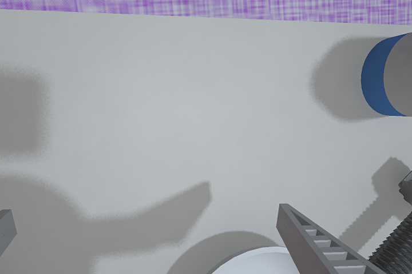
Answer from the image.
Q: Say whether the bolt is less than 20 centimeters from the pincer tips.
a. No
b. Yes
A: b
